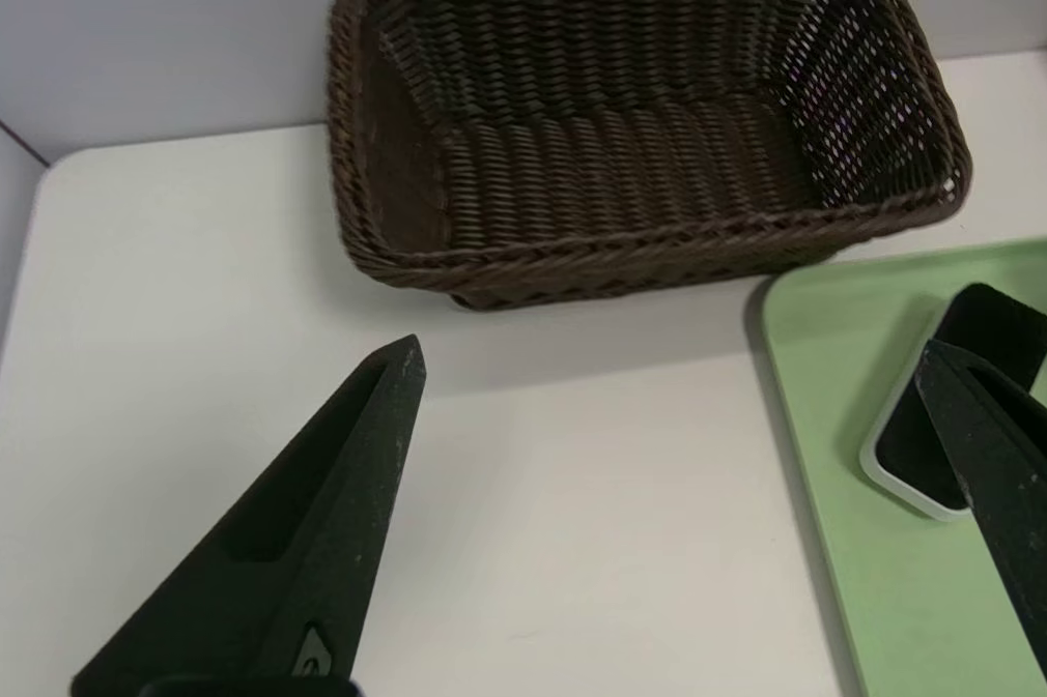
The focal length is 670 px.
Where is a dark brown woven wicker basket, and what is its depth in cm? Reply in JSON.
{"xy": [594, 148], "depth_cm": 42.9}
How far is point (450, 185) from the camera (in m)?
0.410
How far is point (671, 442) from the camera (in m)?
0.364
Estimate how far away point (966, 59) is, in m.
0.488
